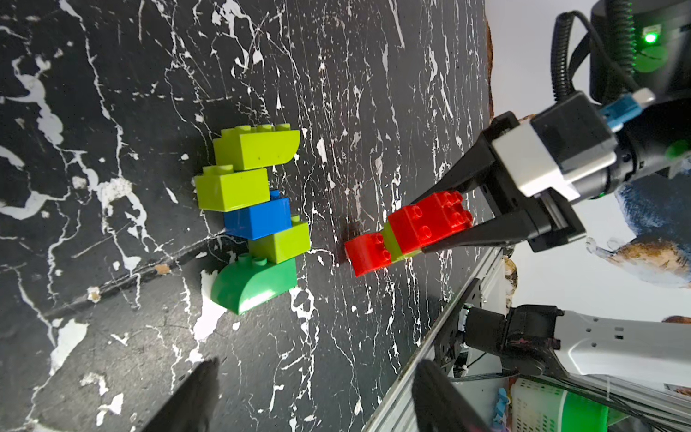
### Need to know the nearer one: the spot at pixel (337, 219) or the spot at pixel (556, 217). Answer in a sentence.
The spot at pixel (556, 217) is the nearer one.

### Measure how far the spot at pixel (555, 222) and the spot at pixel (556, 217) are from each other. Tell me briefly.
Somewhere around 3 mm.

### Guess how far the spot at pixel (478, 183) is from the lens. Answer in a sentence.
The spot at pixel (478, 183) sits about 260 mm away.

### How much distance lies between the spot at pixel (654, 68) and the spot at pixel (337, 219), point to point? Answer in a sentence.
I'd say 228 mm.

### Along the viewing direction, how far away is the spot at pixel (470, 78)? Tell me briefly.
Somewhere near 535 mm.

### Say the depth of the spot at pixel (555, 222). Tell me briefly.
Depth: 231 mm.

